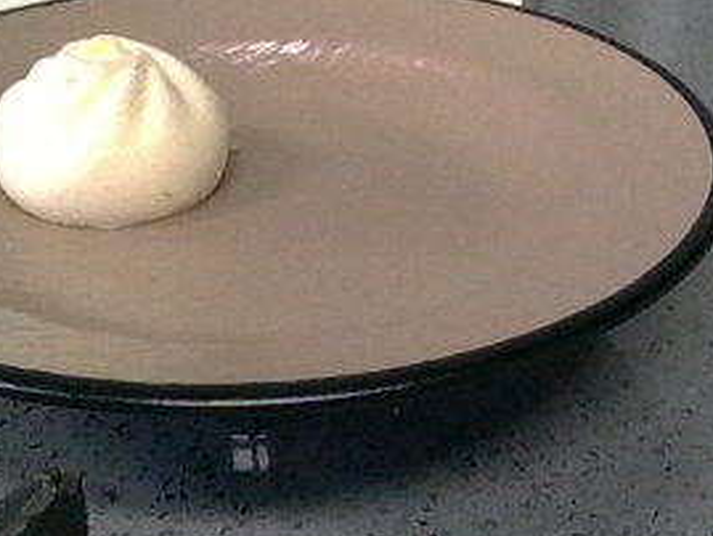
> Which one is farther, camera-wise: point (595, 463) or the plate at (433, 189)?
The plate at (433, 189).
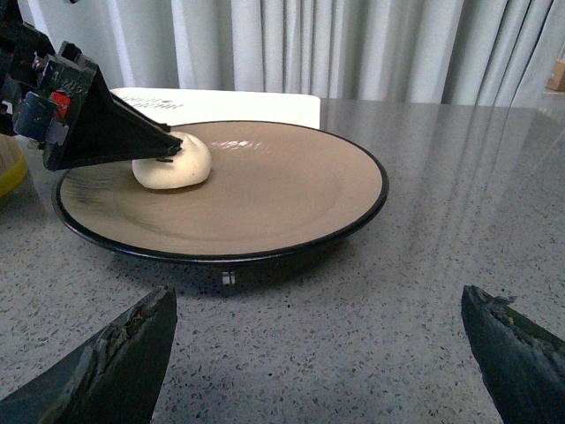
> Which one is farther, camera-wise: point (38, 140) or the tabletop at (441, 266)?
The tabletop at (441, 266).
